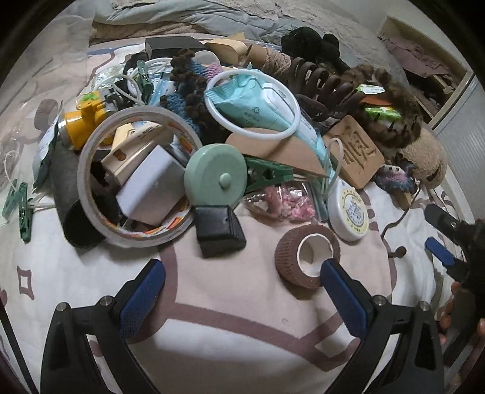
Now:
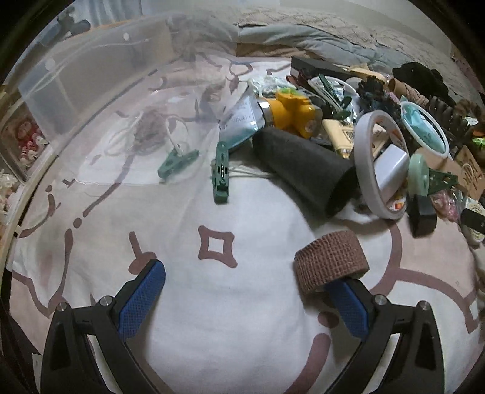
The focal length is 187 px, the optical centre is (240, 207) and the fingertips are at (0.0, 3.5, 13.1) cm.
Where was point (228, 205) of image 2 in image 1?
[29, 243]
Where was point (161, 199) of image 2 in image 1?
[5, 241]
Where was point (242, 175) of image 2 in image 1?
[42, 208]
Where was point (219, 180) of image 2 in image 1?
[20, 223]
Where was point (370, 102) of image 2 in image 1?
[178, 85]
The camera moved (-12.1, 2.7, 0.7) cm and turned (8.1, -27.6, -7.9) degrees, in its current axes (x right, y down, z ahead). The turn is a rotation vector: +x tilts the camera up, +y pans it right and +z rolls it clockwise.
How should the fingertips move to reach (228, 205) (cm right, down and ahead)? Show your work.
Match in image 1: (29, 243)
Lens distortion: too large to triangulate
Depth ≈ 14.1 cm
Right of the camera = (x − centre x) × depth / focal length = (228 − 240) × 14.1 / 187 = -0.9 cm
Down from the camera = (y − centre y) × depth / focal length = (205 − 207) × 14.1 / 187 = -0.2 cm
From the fingertips = (right, down, depth) − fingertips = (-0.9, -0.2, 14.1) − (0.0, 3.5, 13.1) = (-0.9, -3.7, 1.0) cm
Between the fingers? no
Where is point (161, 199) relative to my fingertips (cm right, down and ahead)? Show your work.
Match in image 1: (5, 241)
Lens distortion: too large to triangulate
Depth ≈ 15.4 cm
Right of the camera ≈ -7.0 cm
Down from the camera ≈ -0.7 cm
From the fingertips = (right, down, depth) − fingertips = (-7.0, -0.7, 15.4) − (0.0, 3.5, 13.1) = (-7.0, -4.2, 2.3) cm
Between the fingers? no
